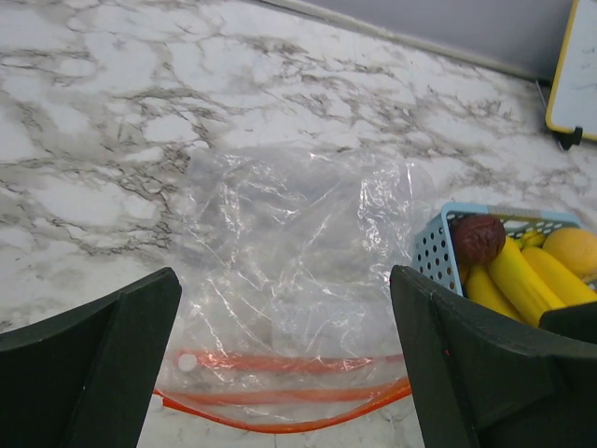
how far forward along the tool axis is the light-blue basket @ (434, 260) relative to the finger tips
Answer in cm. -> ~14.1 cm
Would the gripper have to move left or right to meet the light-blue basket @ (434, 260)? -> right
